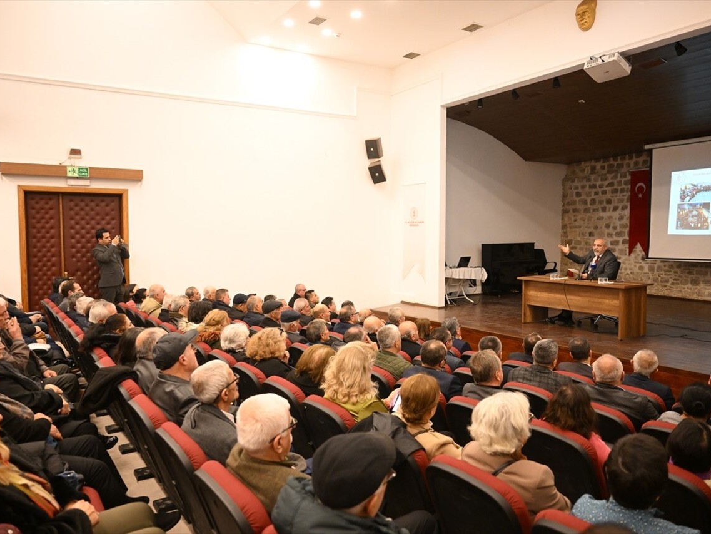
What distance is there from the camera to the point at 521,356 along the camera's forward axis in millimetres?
4364

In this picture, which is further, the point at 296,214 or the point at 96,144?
the point at 296,214

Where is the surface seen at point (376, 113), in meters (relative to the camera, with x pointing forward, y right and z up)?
(10.50, 0.45, 3.22)

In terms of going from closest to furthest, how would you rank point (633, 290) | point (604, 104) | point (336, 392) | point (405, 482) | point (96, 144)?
point (405, 482) → point (336, 392) → point (633, 290) → point (96, 144) → point (604, 104)

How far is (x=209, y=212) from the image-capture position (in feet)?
28.6

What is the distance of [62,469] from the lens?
6.84 feet

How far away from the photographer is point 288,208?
9543 millimetres

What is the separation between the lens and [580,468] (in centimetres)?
222

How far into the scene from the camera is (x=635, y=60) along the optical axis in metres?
7.78

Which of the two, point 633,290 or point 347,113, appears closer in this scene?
point 633,290

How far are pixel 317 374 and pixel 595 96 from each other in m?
8.65

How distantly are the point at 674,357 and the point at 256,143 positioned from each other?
7.23 m

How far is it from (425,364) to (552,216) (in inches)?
459

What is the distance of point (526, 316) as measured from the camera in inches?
305

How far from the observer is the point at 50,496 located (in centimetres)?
182

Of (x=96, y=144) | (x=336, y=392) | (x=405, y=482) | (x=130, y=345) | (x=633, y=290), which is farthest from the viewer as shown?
(x=96, y=144)

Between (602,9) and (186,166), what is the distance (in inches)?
265

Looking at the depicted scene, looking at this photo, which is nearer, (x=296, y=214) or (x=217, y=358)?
(x=217, y=358)

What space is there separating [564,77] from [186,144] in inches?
261

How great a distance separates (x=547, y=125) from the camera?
11.0 metres

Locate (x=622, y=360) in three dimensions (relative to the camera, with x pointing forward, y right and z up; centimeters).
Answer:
(551, 294, -102)

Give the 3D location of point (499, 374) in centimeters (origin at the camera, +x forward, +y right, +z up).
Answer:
(296, 85, -63)

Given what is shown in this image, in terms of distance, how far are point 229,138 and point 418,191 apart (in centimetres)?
374
